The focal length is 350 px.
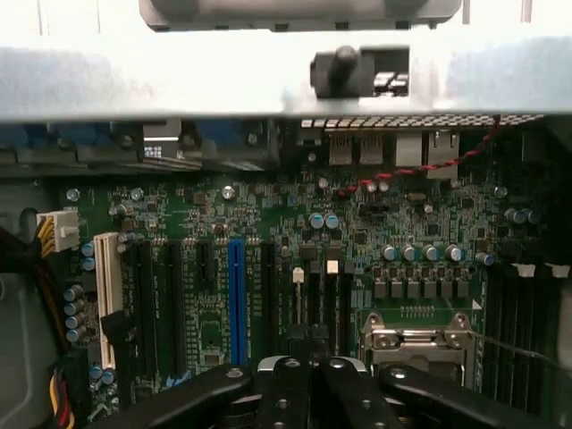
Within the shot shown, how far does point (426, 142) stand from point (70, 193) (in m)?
0.219

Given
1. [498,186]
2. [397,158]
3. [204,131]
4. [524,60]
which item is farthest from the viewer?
[498,186]

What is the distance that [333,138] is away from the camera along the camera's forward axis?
0.200m

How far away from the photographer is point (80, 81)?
70mm

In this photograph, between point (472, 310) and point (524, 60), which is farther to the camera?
point (472, 310)

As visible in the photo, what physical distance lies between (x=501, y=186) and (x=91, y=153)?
0.223 metres

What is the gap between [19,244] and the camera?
0.184 meters

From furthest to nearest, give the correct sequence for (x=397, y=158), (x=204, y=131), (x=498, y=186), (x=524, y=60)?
(x=498, y=186)
(x=397, y=158)
(x=204, y=131)
(x=524, y=60)

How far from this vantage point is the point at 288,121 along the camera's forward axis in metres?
0.158

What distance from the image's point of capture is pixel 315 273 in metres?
0.210

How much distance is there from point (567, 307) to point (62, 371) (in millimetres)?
319

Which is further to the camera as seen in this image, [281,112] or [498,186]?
[498,186]

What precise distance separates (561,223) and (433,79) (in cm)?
21.2

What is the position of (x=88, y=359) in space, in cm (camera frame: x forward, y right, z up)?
(23.3, -13.2, -9.4)

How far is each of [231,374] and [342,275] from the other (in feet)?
0.452

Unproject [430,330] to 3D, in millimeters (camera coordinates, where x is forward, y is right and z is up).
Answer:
(224, 93, -71)

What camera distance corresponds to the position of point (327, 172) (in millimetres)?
220

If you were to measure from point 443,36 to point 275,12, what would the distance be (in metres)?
0.187

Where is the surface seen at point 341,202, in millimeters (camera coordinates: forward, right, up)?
(222, 36, 10)

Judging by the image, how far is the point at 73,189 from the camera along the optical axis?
0.225 meters

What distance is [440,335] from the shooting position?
0.226m

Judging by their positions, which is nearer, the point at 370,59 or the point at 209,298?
the point at 370,59

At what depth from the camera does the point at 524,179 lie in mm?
218
